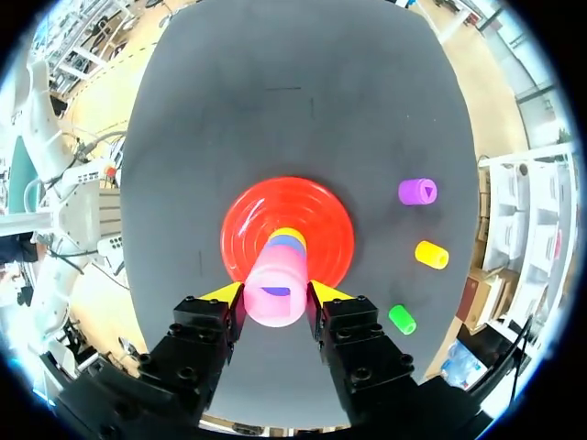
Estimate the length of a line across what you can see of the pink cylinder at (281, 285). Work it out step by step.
Physical span ≈ 3.6 cm
Opposite edges: (244, 283), (307, 288)
Apparent span = sqrt((307 - 244)^2 + (288 - 283)^2) = 63 px
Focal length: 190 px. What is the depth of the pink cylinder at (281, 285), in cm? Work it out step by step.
Distance = focal length * physical span / apparent span = 190 * 3.6 / 63 = 10.9 cm
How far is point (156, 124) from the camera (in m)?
0.254
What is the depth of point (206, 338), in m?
0.063
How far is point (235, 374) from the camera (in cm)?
28.1
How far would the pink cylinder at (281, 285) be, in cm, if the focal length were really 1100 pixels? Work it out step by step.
Distance = focal length * physical span / apparent span = 1100 * 3.6 / 63 = 62.9 cm
